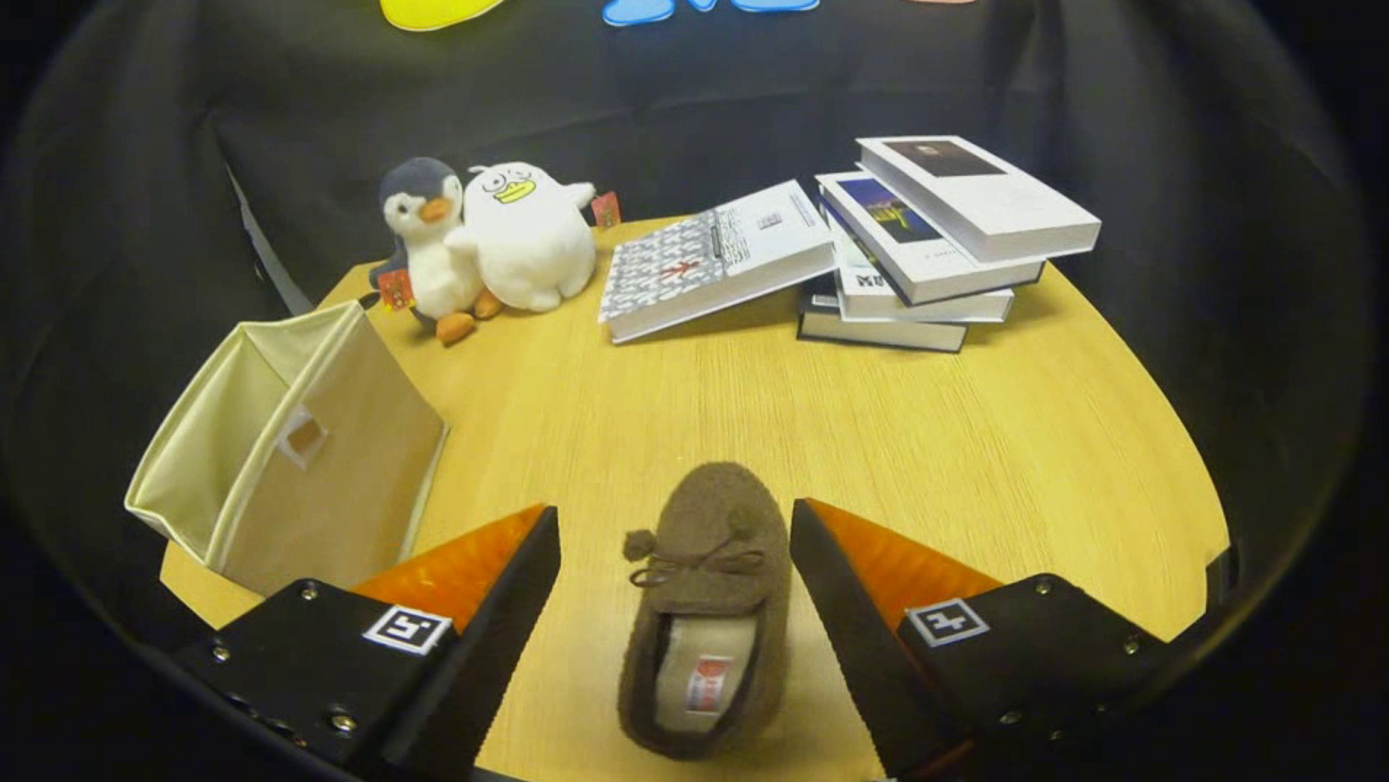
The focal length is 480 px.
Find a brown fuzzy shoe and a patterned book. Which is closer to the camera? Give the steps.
Brown fuzzy shoe: at (735, 574), depth ≈ 21.0 cm
Patterned book: at (748, 247), depth ≈ 46.4 cm
Depths: 21.0 < 46.4
Answer: brown fuzzy shoe
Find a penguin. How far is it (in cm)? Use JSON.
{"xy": [419, 194], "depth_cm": 46.7}
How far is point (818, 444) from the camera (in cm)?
35.9
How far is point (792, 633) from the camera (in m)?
0.23
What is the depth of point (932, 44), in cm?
60.3
